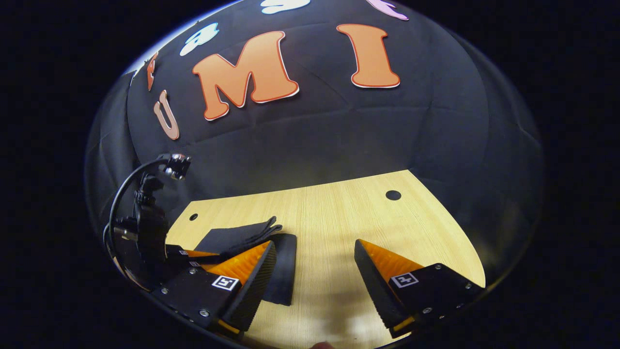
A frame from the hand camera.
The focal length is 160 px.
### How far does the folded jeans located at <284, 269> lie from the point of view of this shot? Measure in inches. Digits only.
12.2

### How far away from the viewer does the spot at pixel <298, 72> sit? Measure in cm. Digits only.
35.3

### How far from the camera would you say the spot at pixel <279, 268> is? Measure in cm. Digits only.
31.5

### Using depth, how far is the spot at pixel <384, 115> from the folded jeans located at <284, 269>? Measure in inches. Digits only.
23.2

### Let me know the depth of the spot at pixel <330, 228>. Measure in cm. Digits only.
42.9

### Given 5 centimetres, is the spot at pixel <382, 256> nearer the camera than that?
no

